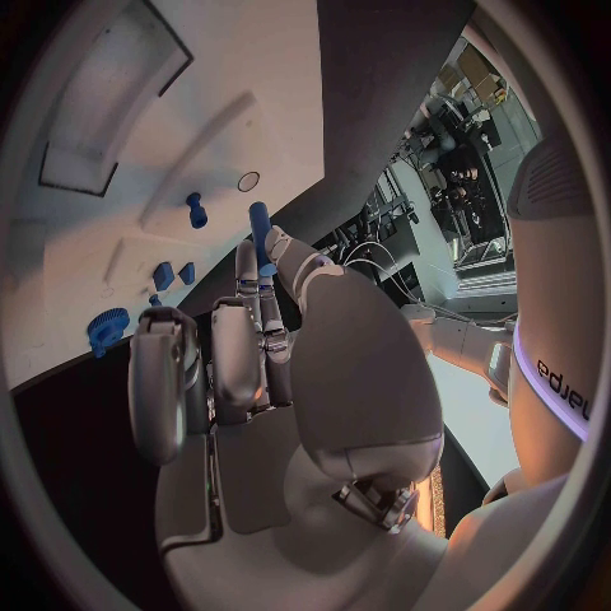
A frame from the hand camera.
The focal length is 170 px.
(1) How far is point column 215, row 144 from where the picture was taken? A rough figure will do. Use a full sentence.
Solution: In camera coordinates, point column 215, row 144 has a depth of 82 mm.
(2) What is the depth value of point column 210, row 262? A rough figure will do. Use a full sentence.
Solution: Point column 210, row 262 has a depth from the camera of 233 mm.
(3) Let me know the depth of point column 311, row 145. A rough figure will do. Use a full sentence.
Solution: Point column 311, row 145 is at a depth of 146 mm.
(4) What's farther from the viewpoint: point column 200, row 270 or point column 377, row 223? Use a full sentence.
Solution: Given point column 200, row 270 and point column 377, row 223, the farther one from the lens is point column 377, row 223.
